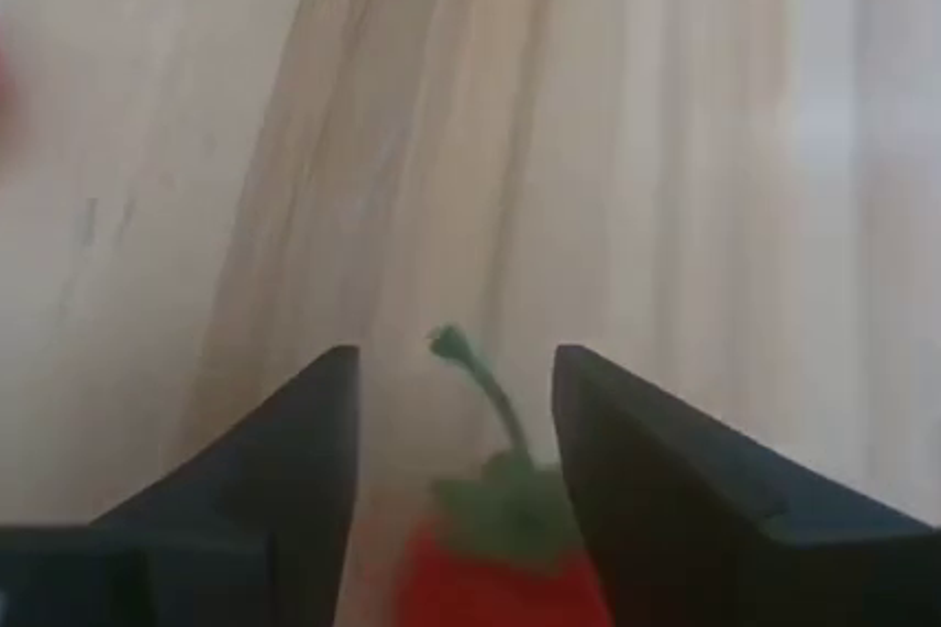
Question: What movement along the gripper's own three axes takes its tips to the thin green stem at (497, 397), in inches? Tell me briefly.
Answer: 0.3 inches to the right, 0.8 inches down and 0.9 inches forward in the hand's frame.

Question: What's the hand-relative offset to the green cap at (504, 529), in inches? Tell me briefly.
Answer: Go 0.3 inches to the right, 1.2 inches down and 0.0 inches back.

